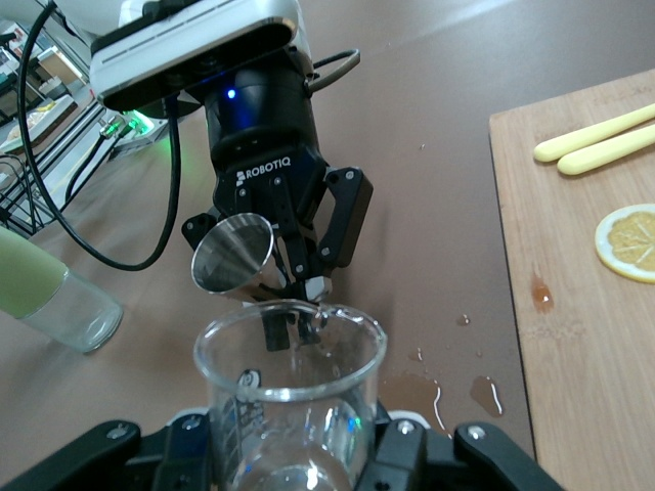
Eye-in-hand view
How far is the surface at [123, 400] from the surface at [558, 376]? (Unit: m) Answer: A straight line from the surface at [123, 400] to the surface at [558, 376] would be 0.381m long.
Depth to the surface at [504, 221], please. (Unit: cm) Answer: The z-distance from the camera to the surface at [504, 221] is 30.2cm.
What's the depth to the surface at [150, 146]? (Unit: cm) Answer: Along the camera's viewing axis, the surface at [150, 146] is 86.6cm out.
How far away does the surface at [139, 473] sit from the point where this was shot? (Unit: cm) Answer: The surface at [139, 473] has a depth from the camera of 10.2cm.
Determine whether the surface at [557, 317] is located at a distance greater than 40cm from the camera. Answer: No.
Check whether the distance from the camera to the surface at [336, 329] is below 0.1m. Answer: No.
